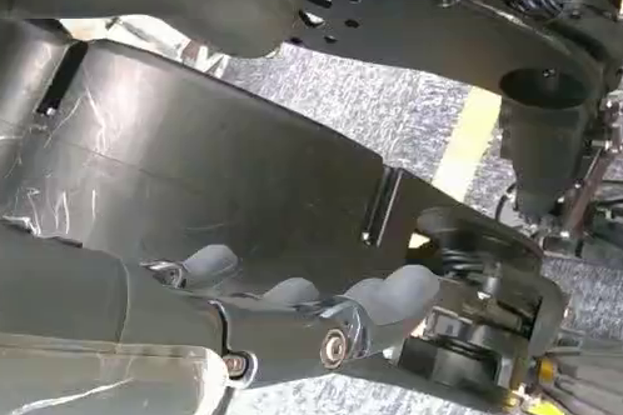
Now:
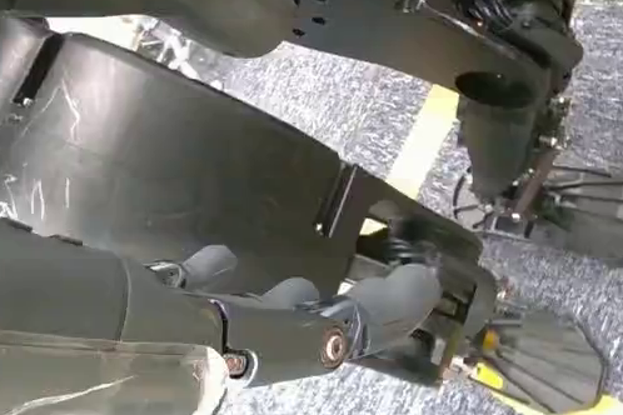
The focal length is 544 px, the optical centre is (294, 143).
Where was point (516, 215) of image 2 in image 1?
[564, 233]
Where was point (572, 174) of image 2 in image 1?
[621, 188]
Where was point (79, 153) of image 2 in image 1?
[105, 161]
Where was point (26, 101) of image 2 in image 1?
[50, 111]
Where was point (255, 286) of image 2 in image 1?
hidden
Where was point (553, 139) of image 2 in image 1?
[607, 143]
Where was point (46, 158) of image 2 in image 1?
[71, 168]
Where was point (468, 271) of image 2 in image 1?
[531, 282]
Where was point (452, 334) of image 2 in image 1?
[519, 353]
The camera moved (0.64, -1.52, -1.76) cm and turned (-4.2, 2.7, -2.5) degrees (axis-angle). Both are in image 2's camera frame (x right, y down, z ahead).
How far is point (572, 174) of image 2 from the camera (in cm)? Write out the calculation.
In image 1: (621, 188)
Lens distortion: small
Without the rotation = (621, 188) rotated by (4.2, -2.7, 2.5) degrees = (584, 161)
Parallax in y = 161 - 174 = -13 px
Pixels from centre = 161 - 143 = 18 px
Depth = (focal length * move down - pixels from centre * move ahead) / parallax = (544 * (-1.52) - 18 * (-1.76)) / (-13) = (-826.88 - (-31.68)) / (-13) = -795.2 / (-13) = 61.2 cm
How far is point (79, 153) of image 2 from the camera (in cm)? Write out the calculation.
In image 1: (105, 161)
Lens distortion: small
Without the rotation = (105, 161) rotated by (4.2, -2.7, 2.5) degrees = (76, 112)
Parallax in y = 112 - 153 = -41 px
Pixels from centre = 112 - 143 = -31 px
Depth = (focal length * move down - pixels from centre * move ahead) / parallax = (544 * (-1.52) - (-31) * (-1.76)) / (-41) = (-826.88 - 54.56) / (-41) = -881.44 / (-41) = 21.5 cm
